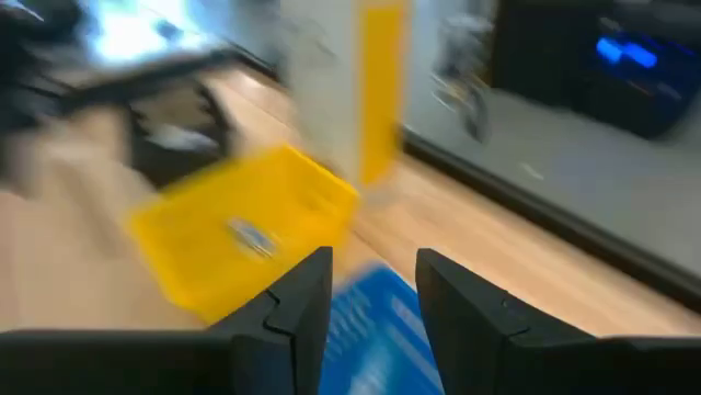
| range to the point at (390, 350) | 235 mm. |
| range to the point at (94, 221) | 355 mm. |
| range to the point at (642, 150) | 1844 mm. |
